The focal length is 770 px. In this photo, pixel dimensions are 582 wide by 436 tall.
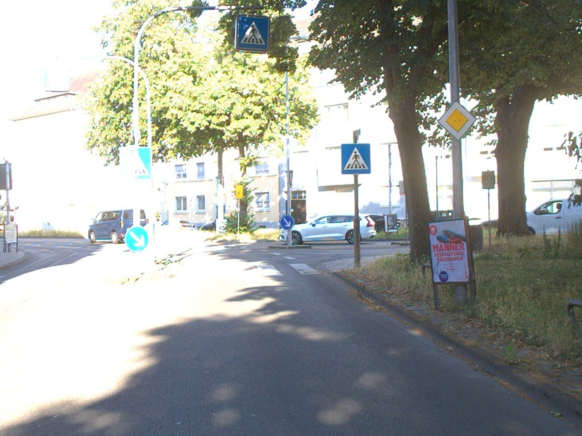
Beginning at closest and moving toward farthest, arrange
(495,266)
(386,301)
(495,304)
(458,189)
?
(495,304) < (386,301) < (495,266) < (458,189)

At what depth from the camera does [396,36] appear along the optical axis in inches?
645

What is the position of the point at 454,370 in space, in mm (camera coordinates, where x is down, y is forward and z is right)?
(1442, 7775, 1619)

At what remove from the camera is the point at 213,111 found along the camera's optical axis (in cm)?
4281

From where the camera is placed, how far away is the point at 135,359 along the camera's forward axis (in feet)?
26.9

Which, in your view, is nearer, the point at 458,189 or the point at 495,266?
the point at 495,266

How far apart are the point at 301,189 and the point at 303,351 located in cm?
5873

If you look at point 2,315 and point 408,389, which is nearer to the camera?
point 408,389

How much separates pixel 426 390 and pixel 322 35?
11.1 m

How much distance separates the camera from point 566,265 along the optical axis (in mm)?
13406

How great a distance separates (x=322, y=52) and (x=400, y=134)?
242 centimetres

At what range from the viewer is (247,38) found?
60.6ft

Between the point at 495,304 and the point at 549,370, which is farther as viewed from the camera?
the point at 495,304

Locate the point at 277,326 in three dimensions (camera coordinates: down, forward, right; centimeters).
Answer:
(145, 1085, -19)

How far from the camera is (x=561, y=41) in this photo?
53.5 feet

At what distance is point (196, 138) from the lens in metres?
47.7

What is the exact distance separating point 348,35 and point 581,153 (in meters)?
6.61

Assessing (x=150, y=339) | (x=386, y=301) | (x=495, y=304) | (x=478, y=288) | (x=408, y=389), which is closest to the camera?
(x=408, y=389)

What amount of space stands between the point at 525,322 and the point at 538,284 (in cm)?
315

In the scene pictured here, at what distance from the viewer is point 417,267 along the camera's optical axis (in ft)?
53.3

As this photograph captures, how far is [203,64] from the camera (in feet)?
155

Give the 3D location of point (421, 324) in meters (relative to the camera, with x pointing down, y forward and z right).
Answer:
(1.40, 10.74, 1.78)

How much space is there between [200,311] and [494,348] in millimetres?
5288
